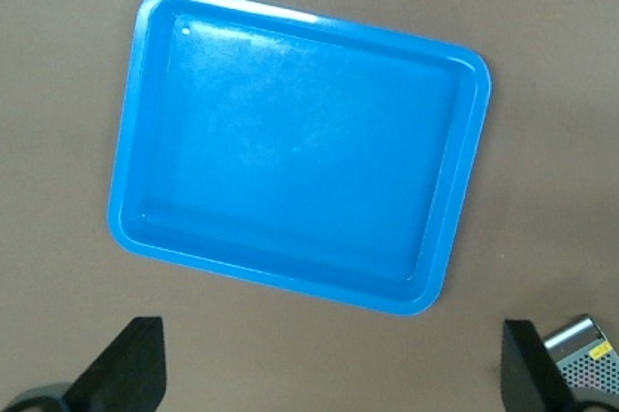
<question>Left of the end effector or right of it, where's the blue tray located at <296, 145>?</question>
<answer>Left.</answer>
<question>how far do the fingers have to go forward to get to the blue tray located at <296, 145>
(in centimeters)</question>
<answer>40.6 cm.</answer>
